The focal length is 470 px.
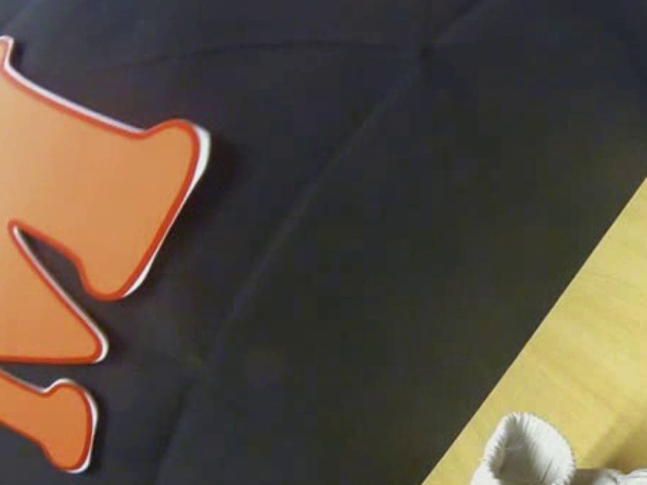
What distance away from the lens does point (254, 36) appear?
329 mm

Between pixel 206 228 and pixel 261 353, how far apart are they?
13.5 cm

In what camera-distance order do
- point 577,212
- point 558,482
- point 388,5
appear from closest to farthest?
point 558,482 < point 388,5 < point 577,212

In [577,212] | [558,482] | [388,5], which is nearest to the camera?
[558,482]

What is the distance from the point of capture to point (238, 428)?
0.42 metres

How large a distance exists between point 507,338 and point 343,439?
214 millimetres

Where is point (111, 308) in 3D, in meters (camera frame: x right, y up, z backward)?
(-0.190, -0.049, -0.371)

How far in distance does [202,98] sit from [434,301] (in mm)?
293

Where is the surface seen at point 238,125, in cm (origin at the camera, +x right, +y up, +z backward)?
(-7.2, 10.2, -34.6)

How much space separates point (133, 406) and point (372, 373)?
0.24 meters

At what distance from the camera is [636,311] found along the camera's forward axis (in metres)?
0.28

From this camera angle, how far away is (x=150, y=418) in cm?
40.1

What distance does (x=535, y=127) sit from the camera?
380mm

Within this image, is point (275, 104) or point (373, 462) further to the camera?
point (373, 462)

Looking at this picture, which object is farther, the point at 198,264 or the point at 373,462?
the point at 373,462

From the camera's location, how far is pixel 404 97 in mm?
358

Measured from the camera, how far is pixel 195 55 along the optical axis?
32.5cm

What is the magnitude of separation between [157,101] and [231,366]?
26.2 centimetres

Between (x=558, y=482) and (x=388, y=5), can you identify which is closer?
(x=558, y=482)

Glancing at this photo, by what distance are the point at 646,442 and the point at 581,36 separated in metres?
0.41

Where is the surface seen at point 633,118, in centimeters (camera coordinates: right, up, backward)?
(30.0, 16.8, -39.1)

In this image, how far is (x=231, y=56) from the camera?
1.087 ft

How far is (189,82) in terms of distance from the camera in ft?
1.09
